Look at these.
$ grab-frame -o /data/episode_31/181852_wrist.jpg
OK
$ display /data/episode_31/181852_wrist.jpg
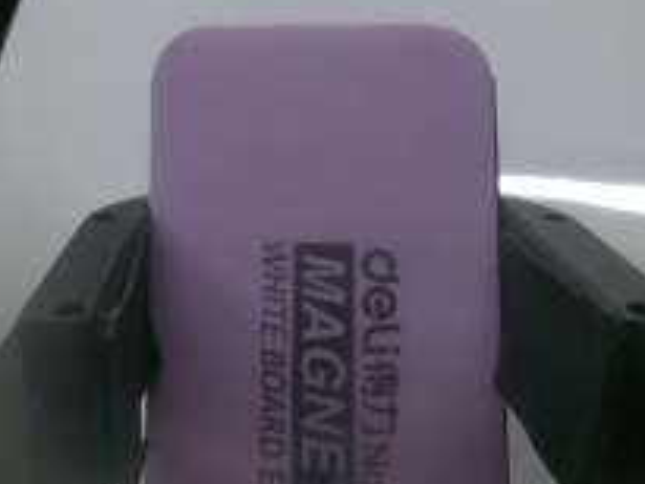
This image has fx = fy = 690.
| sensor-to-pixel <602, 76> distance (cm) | 16.5 |
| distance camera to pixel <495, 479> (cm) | 9.2 |
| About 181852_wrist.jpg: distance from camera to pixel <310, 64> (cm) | 9.3 |
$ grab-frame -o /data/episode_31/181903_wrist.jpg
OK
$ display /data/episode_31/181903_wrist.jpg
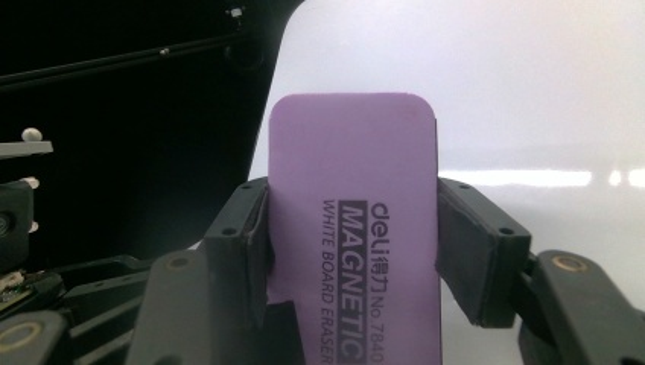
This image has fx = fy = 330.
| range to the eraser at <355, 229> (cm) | 8.3 |
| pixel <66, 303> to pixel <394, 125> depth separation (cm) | 3.5 |
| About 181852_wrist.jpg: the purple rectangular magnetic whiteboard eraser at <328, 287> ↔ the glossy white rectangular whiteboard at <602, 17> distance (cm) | 11.7 |
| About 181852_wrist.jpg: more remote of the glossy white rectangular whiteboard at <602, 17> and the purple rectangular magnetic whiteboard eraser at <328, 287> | glossy white rectangular whiteboard |
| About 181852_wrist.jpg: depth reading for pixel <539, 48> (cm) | 17.4 |
